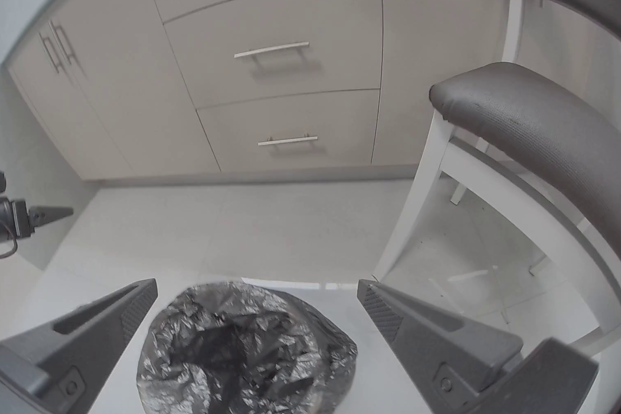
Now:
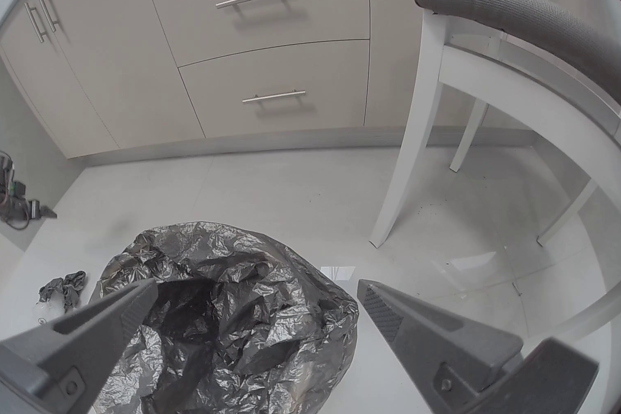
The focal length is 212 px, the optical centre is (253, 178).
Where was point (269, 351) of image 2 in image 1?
[292, 384]
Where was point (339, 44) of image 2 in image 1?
[352, 94]
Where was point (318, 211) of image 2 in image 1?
[327, 245]
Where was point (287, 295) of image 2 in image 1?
[305, 344]
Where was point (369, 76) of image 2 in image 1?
[378, 122]
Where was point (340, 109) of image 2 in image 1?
[350, 150]
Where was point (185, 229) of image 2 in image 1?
[221, 288]
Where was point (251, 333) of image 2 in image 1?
[275, 367]
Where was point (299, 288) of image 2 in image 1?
[313, 339]
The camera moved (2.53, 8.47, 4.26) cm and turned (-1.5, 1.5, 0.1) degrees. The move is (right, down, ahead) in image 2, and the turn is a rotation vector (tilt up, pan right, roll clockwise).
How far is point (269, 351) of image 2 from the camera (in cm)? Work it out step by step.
Match in image 1: (292, 384)
Lens distortion: too large to triangulate
Depth by eye ≈ 13.5 cm
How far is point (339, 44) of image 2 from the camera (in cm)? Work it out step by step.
Match in image 1: (352, 94)
Lens distortion: too large to triangulate
Depth by eye ≈ 38.6 cm
